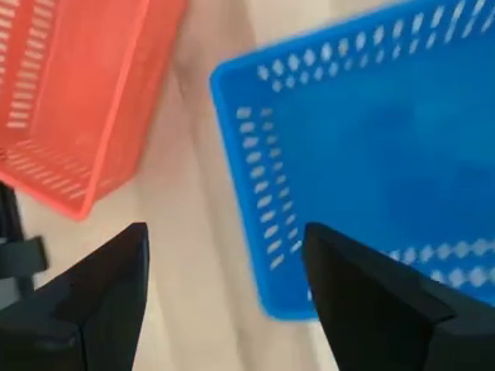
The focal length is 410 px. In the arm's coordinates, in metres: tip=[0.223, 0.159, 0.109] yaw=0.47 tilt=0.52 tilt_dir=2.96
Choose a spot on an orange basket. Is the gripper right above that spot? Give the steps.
Orange basket: at (79, 0)
Spot straight below the gripper: (308, 190)
Offset right in the picture ≈ -0.149 m
Offset up in the picture ≈ 0.119 m
Picture right, in the arm's axes = (cos(yaw), sin(yaw)) = (cos(0.47), sin(0.47)) = (0.892, 0.453)
Picture up, in the arm's axes = (-sin(yaw), cos(yaw)) = (-0.453, 0.892)
Move = offset right × picture right + offset up × picture up = -0.149 × (0.892, 0.453) + 0.119 × (-0.453, 0.892) = (-0.187, 0.039) m
New position = tip + move = (0.223, 0.159) + (-0.187, 0.039) = (0.036, 0.198) m
Distance to move = √((-0.187)² + 0.039²) = 0.191 m
Lined up (within 0.02 m)? 0.191 ≥ 0.02, so no
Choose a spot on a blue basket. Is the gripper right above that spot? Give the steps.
Blue basket: at (412, 127)
Spot straight below the gripper: (308, 190)
Offset right in the picture ≈ 0.049 m
Offset up in the picture ≈ 0.033 m
Picture right, in the arm's axes = (cos(yaw), sin(yaw)) = (cos(0.47), sin(0.47)) = (0.892, 0.453)
Picture up, in the arm's axes = (-sin(yaw), cos(yaw)) = (-0.453, 0.892)
Move = offset right × picture right + offset up × picture up = 0.049 × (0.892, 0.453) + 0.033 × (-0.453, 0.892) = (0.029, 0.052) m
New position = tip + move = (0.223, 0.159) + (0.029, 0.052) = (0.252, 0.211) m
Distance to move = √(0.029² + 0.052²) = 0.060 m
Lined up (within 0.02 m)? 0.060 ≥ 0.02, so no
